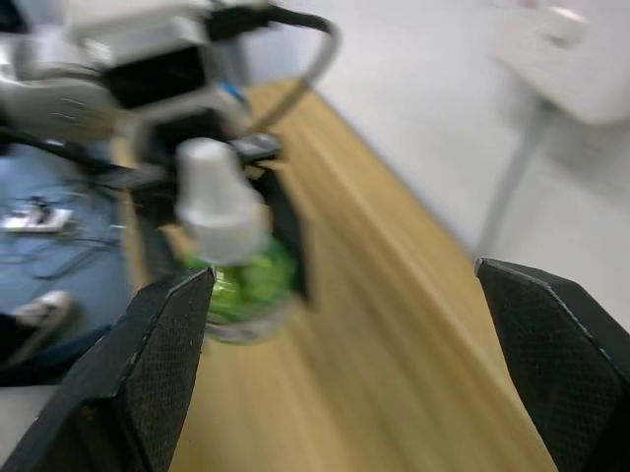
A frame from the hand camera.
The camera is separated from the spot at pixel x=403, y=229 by 39 cm.
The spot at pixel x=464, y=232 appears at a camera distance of 38 cm.
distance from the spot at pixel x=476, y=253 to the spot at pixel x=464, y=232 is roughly 3 cm
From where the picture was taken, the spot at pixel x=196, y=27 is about 15 cm away.
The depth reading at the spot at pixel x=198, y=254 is 14 cm.
